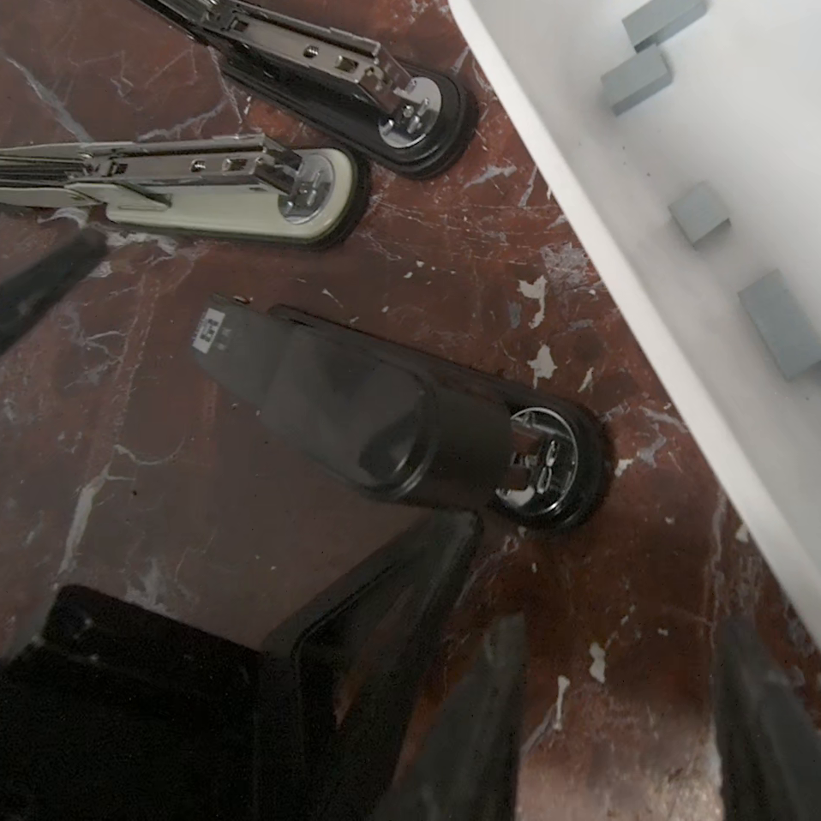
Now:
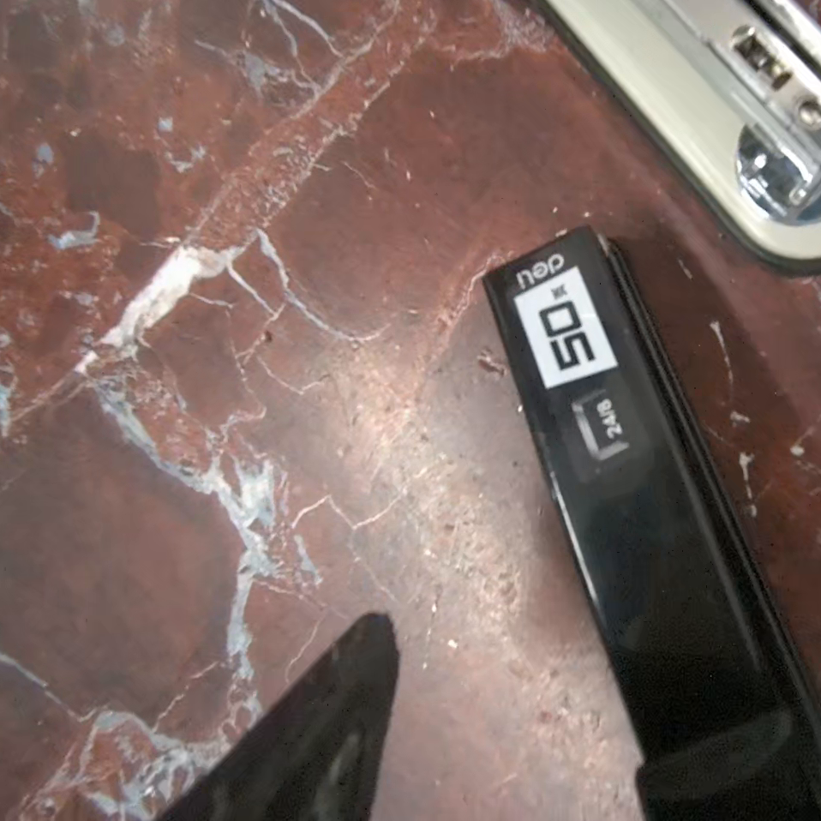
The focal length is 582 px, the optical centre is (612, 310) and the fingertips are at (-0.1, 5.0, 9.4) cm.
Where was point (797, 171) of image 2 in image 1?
[298, 192]
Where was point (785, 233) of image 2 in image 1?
[315, 221]
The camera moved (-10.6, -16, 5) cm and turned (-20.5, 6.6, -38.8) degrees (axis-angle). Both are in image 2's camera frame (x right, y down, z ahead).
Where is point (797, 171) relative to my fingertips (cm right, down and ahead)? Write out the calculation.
Same point in image 1: (298, 192)
Lens distortion: small
Corrected for the turn = (298, 192) rotated by (20.5, -6.6, 38.8) degrees = (397, -325)
Disparity in y = -325 − 171 = -496 px
Pixels from centre = -325 − 310 = -635 px
Depth = (focal length × move down − pixels from centre × move ahead) / disparity = (582 × (-16) − (-635) × 5) / (-496) = (-9312 − (-3175)) / (-496) = -6137 / (-496) = 12.4 cm
Right of the camera ≈ 4.0 cm
Down from the camera ≈ -2.8 cm
Offset = (right, down, depth) − fingertips = (4.0, -2.8, 12.4) − (-0.1, 5.0, 9.4) = (4.1, -7.8, 3.0) cm
If I closed now, would that point be between the fingertips? no
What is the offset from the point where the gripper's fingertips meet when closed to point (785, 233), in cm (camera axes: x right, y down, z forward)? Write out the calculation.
Same point in image 1: (315, 221)
Lens distortion: small
Corrected for the turn = (315, 221) rotated by (20.5, -6.6, 38.8) degrees = (396, -268)
Disparity in y = -268 − 233 = -501 px
Pixels from centre = -268 − 310 = -578 px
Depth = (focal length × move down − pixels from centre × move ahead) / disparity = (582 × (-16) − (-578) × 5) / (-501) = (-9312 − (-2890)) / (-501) = -6422 / (-501) = 12.8 cm
Right of the camera = (x − centre x) × depth / focal length = (785 − 612) × 12.8 / 582 = 3.8 cm
Down from the camera = (y − centre y) × depth / focal length = (233 − 310) × 12.8 / 582 = -1.7 cm
Offset = (right, down, depth) − fingertips = (3.8, -1.7, 12.8) − (-0.1, 5.0, 9.4) = (3.9, -6.7, 3.4) cm
If I closed now, would that point be between the fingertips? no
